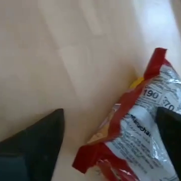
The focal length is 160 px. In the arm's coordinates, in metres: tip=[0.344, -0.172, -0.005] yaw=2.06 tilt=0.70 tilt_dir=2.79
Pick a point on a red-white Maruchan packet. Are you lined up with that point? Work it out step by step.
Red-white Maruchan packet: pixel (140, 125)
Spot straight below the gripper: (110, 118)
Offset right in the image ≈ 0.006 m
Offset up in the image ≈ -0.003 m
Image right, in the arm's axes = (cos(yaw), sin(yaw)) = (cos(2.06), sin(2.06)) = (-0.470, 0.883)
Image up, in the arm's axes = (-sin(yaw), cos(yaw)) = (-0.883, -0.470)
Move = offset right × image right + offset up × image up = 0.006 × (-0.470, 0.883) + (-0.003) × (-0.883, -0.470) = (0.000, 0.007) m
New position = tip + move = (0.344, -0.172) + (0.000, 0.007) = (0.344, -0.165) m
Length of the move = √(0.000² + 0.007²) = 0.007 m
Lined up (within 0.02 m)? 0.007 < 0.02, so yes
